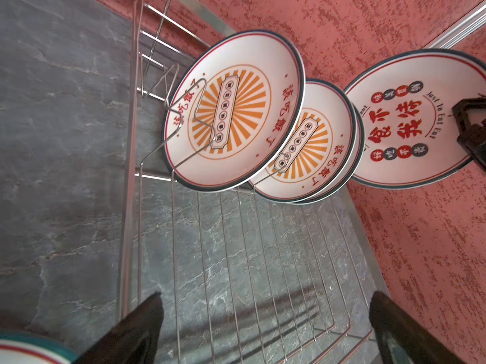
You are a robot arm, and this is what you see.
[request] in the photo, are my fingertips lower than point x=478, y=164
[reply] Yes.
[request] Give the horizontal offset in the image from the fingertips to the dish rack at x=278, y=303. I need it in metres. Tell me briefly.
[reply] Maybe 0.019 meters to the right.
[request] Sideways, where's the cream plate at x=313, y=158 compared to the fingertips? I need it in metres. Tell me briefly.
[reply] Best guess: 0.068 meters to the right.
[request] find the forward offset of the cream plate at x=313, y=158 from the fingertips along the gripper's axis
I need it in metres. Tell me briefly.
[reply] 0.213 meters in the pointing direction.
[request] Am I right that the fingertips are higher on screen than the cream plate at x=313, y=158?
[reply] No.
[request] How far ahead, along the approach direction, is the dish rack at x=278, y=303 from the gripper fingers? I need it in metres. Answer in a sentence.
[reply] The dish rack at x=278, y=303 is 0.131 meters ahead.
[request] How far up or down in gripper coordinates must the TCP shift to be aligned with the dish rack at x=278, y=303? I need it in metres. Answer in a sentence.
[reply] Shift 0.182 meters down.
